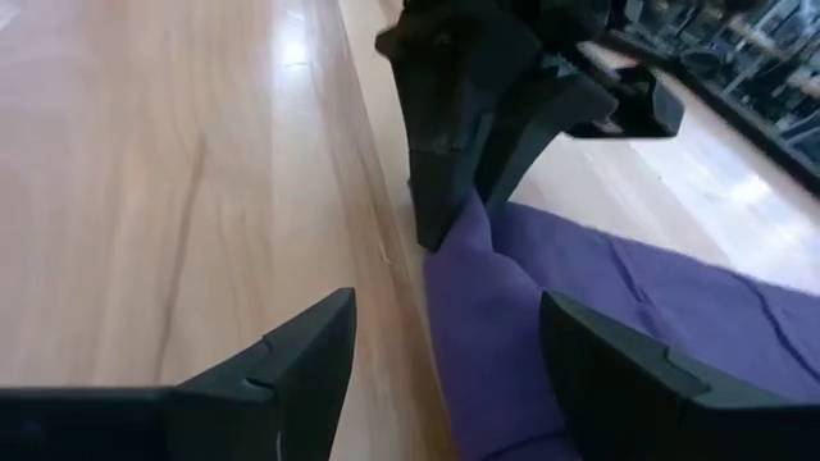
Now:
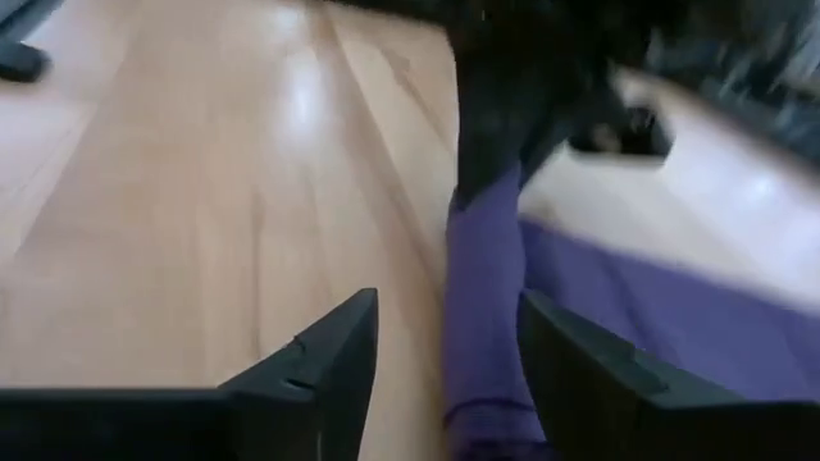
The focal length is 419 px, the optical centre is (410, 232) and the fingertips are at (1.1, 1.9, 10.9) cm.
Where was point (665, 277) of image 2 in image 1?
[666, 263]
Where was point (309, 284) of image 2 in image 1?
[247, 254]
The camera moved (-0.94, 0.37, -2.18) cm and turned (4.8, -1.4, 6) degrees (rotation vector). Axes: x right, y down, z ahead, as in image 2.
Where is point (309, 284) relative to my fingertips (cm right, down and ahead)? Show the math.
In image 1: (247, 254)
Lens distortion: small
Without the rotation = (247, 254) rotated by (-4.8, 1.4, -6) degrees = (262, 305)
Parallax in x = 262 - 309 = -47 px
Pixels from centre = 262 - 410 = -148 px
Depth = (focal length * move right - pixels from centre * move ahead) / parallax = (419 * (-0.94) - (-148) * (-2.18)) / (-47) = (-393.86 - 322.64) / (-47) = -716.5 / (-47) = 15.2 cm
Right of the camera = (x - centre x) * depth / focal length = (309 - 410) * 15.2 / 419 = -3.7 cm
Down from the camera = (y - centre y) * depth / focal length = (284 - 232) * 15.2 / 419 = 1.9 cm
From the fingertips = (right, down, depth) - fingertips = (-3.7, 1.9, 15.2) - (1.1, 1.9, 10.9) = (-4.8, 0.0, 4.3) cm
If I closed now, would that point be between the fingertips? no
